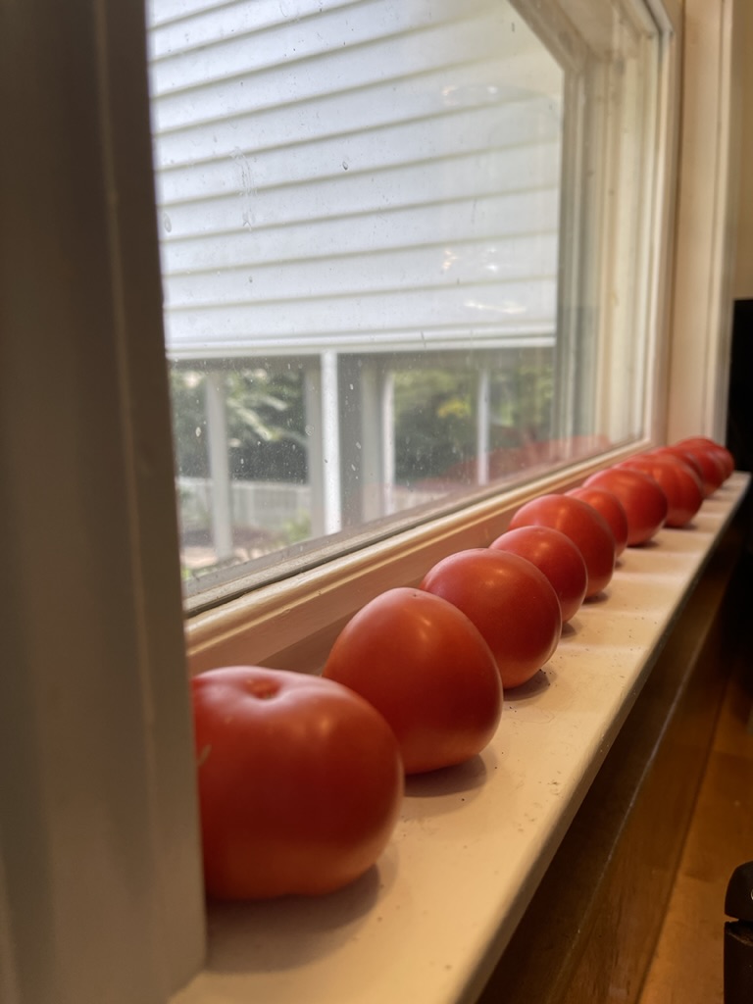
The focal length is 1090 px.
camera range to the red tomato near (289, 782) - 32 centimeters
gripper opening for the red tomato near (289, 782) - 7 centimeters
